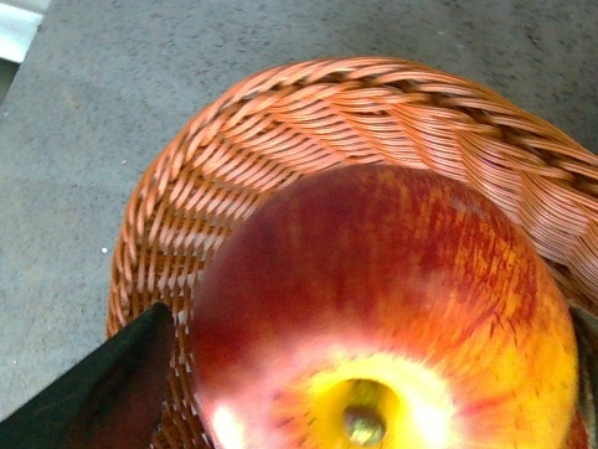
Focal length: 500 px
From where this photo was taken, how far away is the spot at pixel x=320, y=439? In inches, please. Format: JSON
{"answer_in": 3.4}
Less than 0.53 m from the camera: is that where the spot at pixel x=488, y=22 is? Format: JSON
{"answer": true}
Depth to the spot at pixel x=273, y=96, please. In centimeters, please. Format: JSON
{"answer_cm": 20.2}
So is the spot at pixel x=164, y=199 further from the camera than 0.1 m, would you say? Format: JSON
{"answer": true}
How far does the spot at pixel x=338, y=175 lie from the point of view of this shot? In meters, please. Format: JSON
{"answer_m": 0.094}
